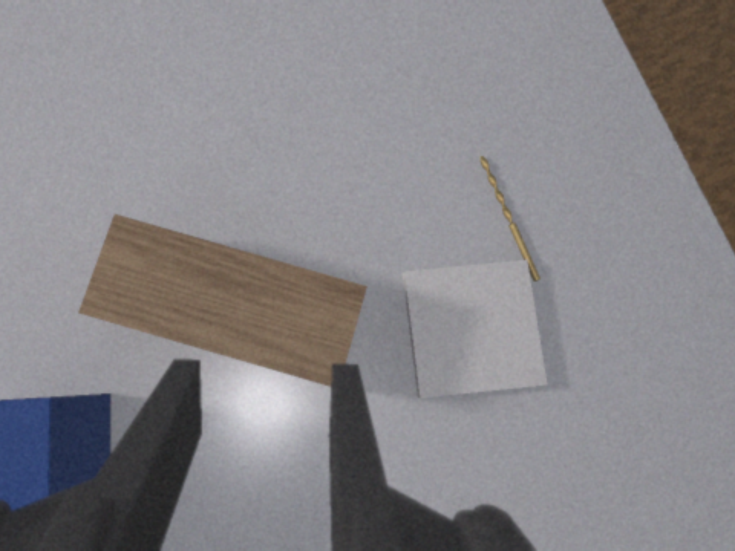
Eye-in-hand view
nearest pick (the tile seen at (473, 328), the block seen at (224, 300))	block
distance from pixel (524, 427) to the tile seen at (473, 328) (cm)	4.8
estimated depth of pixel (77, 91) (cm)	27.1
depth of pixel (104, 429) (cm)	23.9
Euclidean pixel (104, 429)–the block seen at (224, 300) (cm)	7.7
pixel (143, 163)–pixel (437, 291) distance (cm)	14.5
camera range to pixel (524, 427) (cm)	26.1
